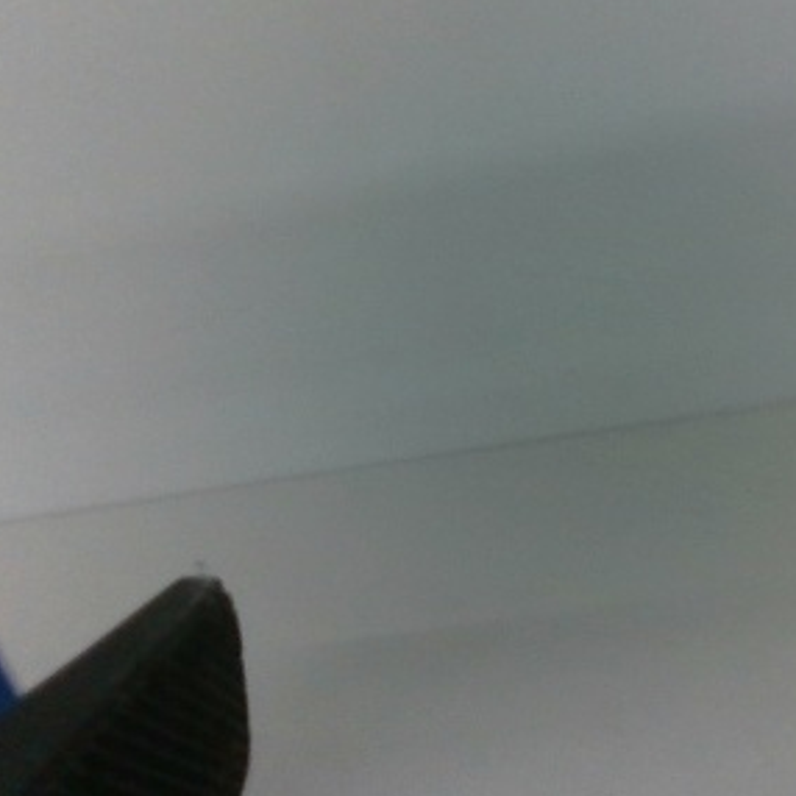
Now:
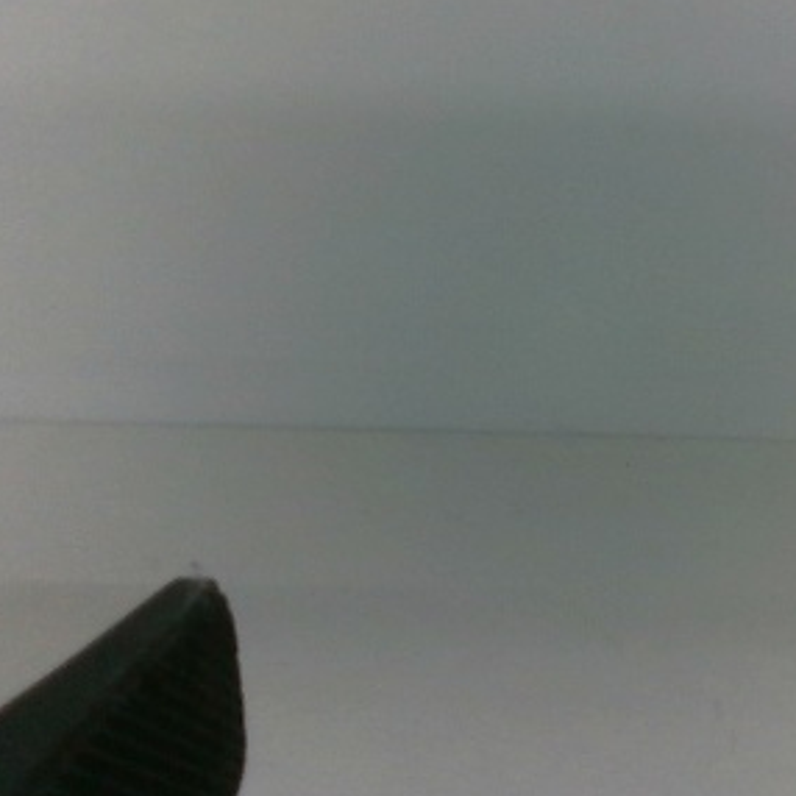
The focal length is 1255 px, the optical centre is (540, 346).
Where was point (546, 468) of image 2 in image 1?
[788, 448]
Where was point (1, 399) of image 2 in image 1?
[293, 466]
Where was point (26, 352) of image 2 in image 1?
[305, 424]
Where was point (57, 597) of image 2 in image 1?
[387, 658]
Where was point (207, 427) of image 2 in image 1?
[471, 457]
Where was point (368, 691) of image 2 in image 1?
[671, 717]
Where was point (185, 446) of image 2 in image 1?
[457, 481]
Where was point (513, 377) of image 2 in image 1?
[739, 365]
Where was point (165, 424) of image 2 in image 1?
[435, 461]
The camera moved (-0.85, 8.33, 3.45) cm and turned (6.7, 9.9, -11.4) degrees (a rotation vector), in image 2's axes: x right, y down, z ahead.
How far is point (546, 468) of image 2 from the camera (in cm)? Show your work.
In image 1: (788, 448)
Lens distortion: small
With the camera's turn undone = (788, 448) rotated by (-6.7, -9.9, 11.4) degrees = (532, 620)
Parallax in y = 620 - 468 = 152 px
Pixels from centre = 620 - 346 = 274 px
Depth = (focal length × move down - pixels from centre × move ahead) / parallax = (1255 × 8.33 - 274 × 3.45) / 152 = (10454.15 - 945.3) / 152 = 9508.85 / 152 = 62.6 cm
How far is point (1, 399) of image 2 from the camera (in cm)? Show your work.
In image 1: (293, 466)
Lens distortion: small
With the camera's turn undone = (293, 466) rotated by (-6.7, -9.9, 11.4) degrees = (17, 548)
Parallax in y = 548 - 399 = 149 px
Pixels from centre = 548 - 346 = 202 px
Depth = (focal length × move down - pixels from centre × move ahead) / parallax = (1255 × 8.33 - 202 × 3.45) / 149 = (10454.15 - 696.9) / 149 = 9757.25 / 149 = 65.5 cm
